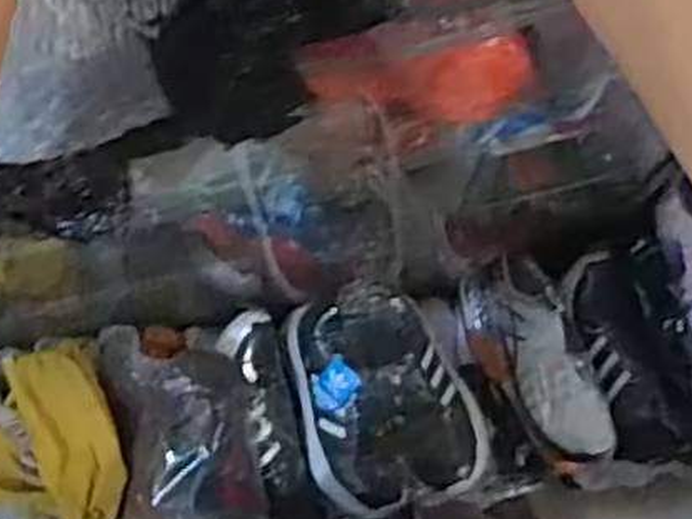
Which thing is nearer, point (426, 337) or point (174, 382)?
point (174, 382)

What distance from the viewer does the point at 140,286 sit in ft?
3.508

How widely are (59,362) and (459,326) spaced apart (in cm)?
53.2

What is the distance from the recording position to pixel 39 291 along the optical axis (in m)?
1.003

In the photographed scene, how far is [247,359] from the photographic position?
111.8cm

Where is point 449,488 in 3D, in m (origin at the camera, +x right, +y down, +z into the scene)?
(0.114, 0.264, 1.111)

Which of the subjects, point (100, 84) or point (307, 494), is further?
point (307, 494)

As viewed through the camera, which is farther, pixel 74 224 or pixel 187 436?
pixel 187 436

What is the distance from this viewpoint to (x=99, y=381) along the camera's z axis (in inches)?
40.36

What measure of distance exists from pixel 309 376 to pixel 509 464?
280mm

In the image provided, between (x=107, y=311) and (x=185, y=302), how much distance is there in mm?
95

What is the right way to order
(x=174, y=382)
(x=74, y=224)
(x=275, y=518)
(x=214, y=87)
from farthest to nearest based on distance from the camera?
(x=275, y=518)
(x=174, y=382)
(x=74, y=224)
(x=214, y=87)

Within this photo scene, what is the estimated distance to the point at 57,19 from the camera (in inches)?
12.73

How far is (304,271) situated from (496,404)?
0.289 metres

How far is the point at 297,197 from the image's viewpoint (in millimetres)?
1124

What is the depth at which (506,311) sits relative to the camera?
1162 millimetres

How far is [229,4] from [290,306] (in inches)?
31.96

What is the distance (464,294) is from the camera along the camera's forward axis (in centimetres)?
120.5

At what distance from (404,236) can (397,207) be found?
0.125ft

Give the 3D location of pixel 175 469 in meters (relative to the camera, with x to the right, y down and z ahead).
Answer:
(-0.185, 0.227, 1.001)

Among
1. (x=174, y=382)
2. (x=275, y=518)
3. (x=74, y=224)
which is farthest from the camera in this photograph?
(x=275, y=518)

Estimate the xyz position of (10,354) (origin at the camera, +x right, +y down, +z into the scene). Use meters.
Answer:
(-0.358, 0.102, 0.971)

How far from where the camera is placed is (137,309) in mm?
1077
